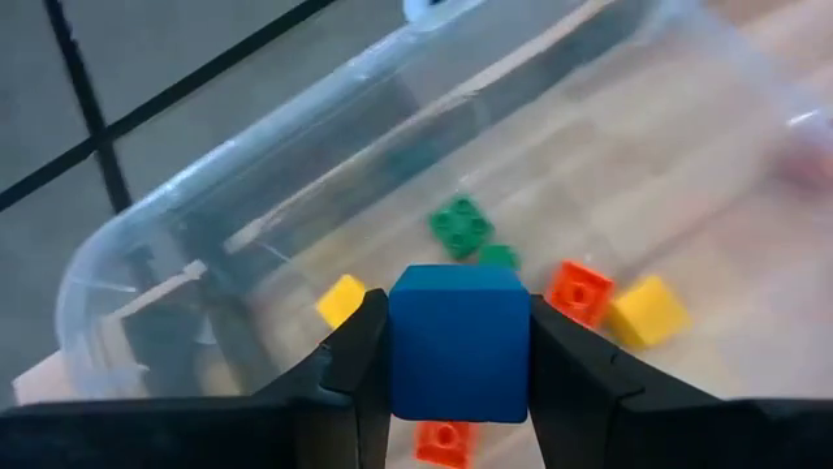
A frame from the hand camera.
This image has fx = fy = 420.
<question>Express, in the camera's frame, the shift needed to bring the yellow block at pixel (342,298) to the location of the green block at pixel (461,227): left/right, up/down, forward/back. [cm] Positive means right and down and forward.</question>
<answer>(7.5, -4.5, 1.5)</answer>
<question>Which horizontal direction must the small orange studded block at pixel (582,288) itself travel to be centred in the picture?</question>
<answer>left</answer>
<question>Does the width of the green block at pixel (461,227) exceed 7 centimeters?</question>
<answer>no</answer>
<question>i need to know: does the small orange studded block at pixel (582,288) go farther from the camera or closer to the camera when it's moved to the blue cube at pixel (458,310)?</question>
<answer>closer</answer>
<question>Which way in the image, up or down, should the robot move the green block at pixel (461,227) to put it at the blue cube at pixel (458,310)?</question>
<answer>down</answer>
